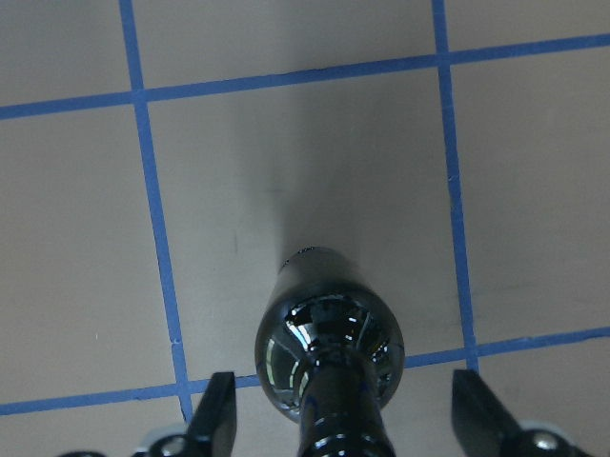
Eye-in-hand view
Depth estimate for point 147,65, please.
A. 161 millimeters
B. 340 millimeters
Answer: B
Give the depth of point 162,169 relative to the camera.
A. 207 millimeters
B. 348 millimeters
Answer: B
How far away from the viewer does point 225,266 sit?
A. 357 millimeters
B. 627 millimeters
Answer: A
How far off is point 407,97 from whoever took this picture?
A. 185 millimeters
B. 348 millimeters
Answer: B
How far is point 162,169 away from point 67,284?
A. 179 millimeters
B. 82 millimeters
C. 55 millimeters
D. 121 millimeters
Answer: D
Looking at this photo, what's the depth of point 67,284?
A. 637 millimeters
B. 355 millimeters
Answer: B
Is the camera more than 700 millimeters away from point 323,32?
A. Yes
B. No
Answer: B
